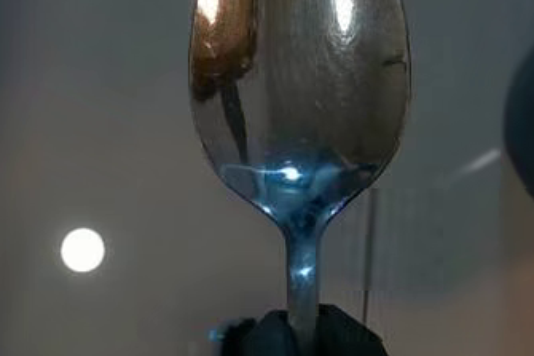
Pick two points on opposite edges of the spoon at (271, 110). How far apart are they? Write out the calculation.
True size ≈ 3.9 cm
Endpoints: (192, 110), (407, 110)
Size in pixels = 407 − 192 = 215 px
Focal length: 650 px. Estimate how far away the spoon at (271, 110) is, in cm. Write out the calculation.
Depth = focal length × true size / size in pixels = 650 × 3.9 / 215 = 11.8 cm
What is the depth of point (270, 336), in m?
0.095
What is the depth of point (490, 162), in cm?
61.2
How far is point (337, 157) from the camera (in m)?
0.115
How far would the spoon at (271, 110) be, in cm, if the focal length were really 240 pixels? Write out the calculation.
Depth = focal length × true size / size in pixels = 240 × 3.9 / 215 = 4.4 cm
